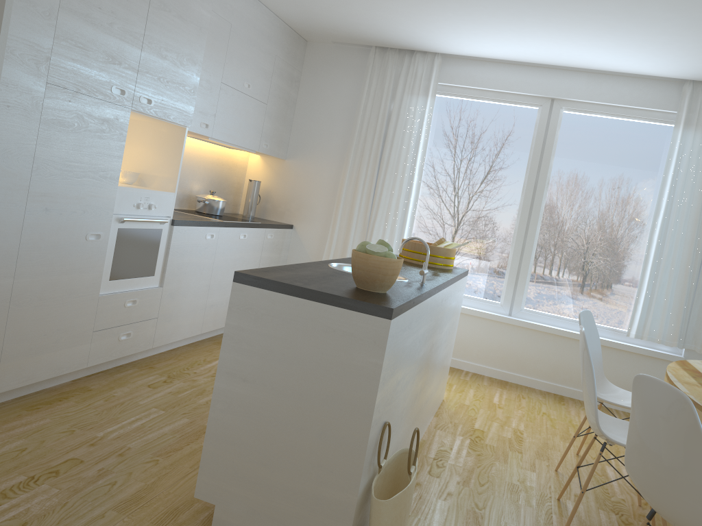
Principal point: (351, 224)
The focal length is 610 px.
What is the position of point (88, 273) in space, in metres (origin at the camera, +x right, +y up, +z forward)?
(-1.40, -0.26, 3.23)

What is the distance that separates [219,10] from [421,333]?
283cm

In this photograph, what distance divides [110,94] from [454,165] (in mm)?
3201

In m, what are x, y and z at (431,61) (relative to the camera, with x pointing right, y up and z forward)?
(0.72, 1.46, 5.43)

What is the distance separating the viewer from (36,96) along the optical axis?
270cm

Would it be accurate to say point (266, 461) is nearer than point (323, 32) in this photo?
Yes

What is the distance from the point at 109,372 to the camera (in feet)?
12.0

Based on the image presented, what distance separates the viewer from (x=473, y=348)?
5.31 metres

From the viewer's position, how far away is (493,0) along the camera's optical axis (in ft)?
12.7

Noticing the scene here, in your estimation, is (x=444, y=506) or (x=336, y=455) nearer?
(x=336, y=455)

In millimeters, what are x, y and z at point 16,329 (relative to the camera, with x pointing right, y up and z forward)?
(-1565, -489, 2842)

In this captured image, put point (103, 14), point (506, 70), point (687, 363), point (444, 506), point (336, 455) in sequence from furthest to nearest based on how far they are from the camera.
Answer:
point (506, 70) → point (687, 363) → point (103, 14) → point (444, 506) → point (336, 455)

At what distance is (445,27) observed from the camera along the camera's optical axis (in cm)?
461

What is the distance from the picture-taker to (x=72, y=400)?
10.3 ft

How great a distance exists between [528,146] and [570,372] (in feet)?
6.39

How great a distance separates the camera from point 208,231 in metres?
4.33

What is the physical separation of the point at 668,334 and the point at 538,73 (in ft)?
7.78

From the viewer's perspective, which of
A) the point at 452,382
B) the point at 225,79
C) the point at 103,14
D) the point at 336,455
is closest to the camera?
the point at 336,455

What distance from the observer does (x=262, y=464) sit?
7.06 ft

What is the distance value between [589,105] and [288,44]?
2666 millimetres

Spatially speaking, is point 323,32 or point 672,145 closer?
point 672,145

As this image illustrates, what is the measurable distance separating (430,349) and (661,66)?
304 cm

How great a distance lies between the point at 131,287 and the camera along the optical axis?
11.9ft
